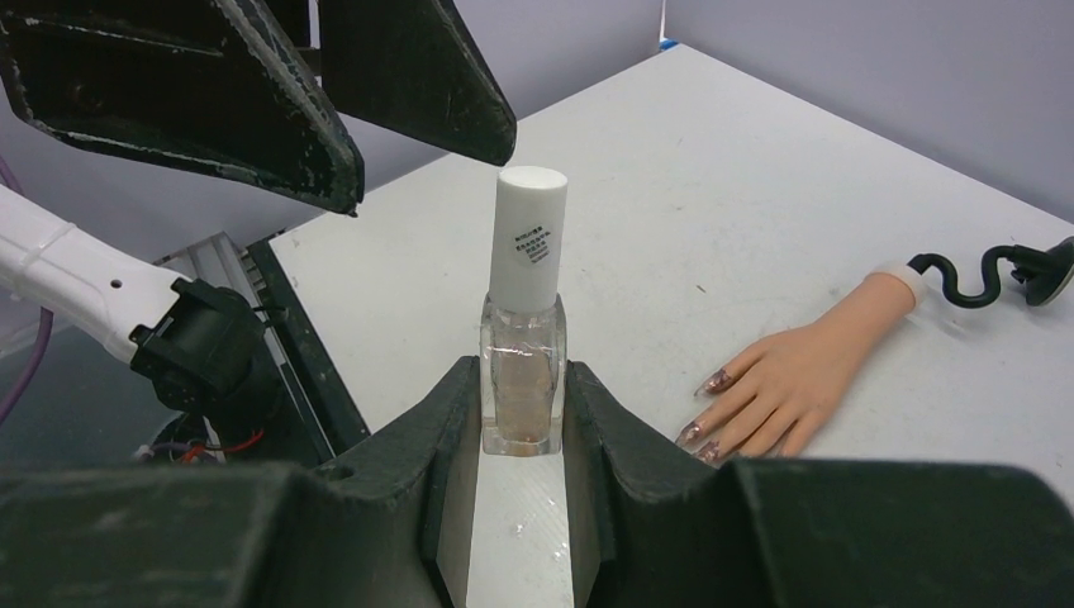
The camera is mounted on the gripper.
How much jaw opening does the bottle @ (523, 319) require in centimeters?
Answer:
1.8
Do you know how wide the white cap @ (531, 186) is in centimeters?
Answer:
1.4
Can u tell how long the white cap @ (531, 186) is
Answer in centimeters.
Answer:
3.1
